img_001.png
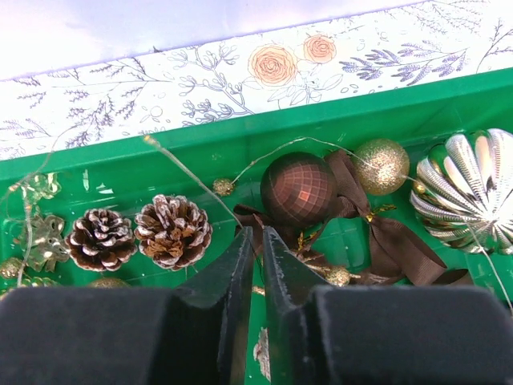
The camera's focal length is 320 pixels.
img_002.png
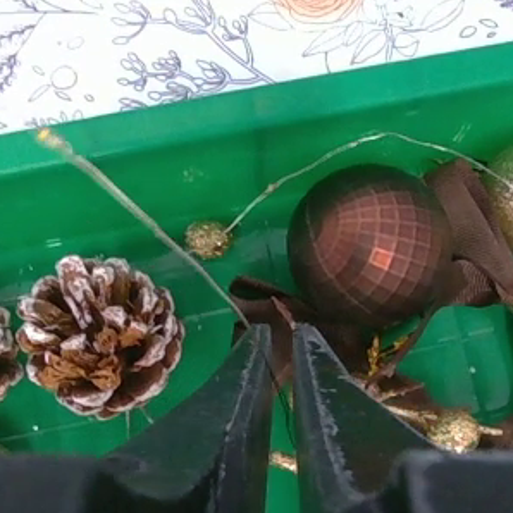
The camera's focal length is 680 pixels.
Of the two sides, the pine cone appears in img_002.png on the left.
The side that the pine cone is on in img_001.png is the left.
